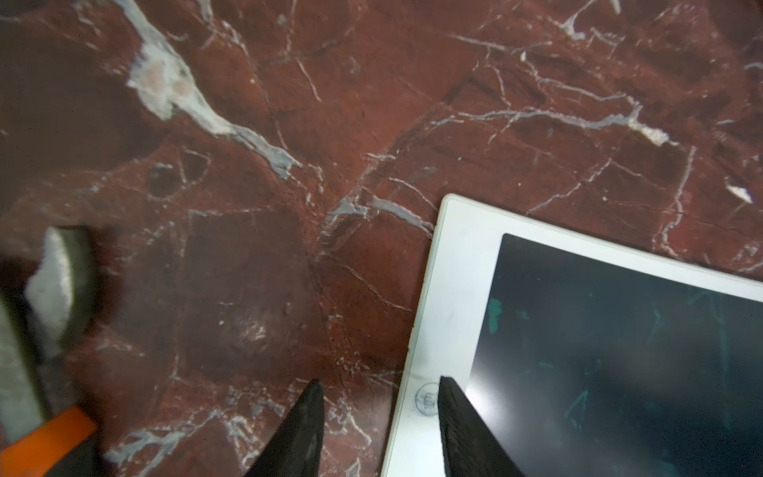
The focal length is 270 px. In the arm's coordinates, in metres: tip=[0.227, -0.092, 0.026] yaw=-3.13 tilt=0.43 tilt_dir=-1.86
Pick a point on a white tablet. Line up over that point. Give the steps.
White tablet: at (597, 343)
Where the gripper would land: (375, 363)
Offset right in the picture ≈ 0.097 m
Offset up in the picture ≈ 0.005 m
Picture right, in the arm's axes = (cos(yaw), sin(yaw)) = (cos(-3.13), sin(-3.13)) = (-1.000, -0.012)
Picture up, in the arm's axes = (-sin(yaw), cos(yaw)) = (0.012, -1.000)
Move = offset right × picture right + offset up × picture up = 0.097 × (-1.000, -0.012) + 0.005 × (0.012, -1.000) = (-0.097, -0.006) m
New position = tip + move = (0.227, -0.092) + (-0.097, -0.006) = (0.130, -0.098) m
Length of the move = √((-0.097)² + (-0.006)²) = 0.097 m
Already lined up (within 0.02 m)? 0.097 ≥ 0.02, so no
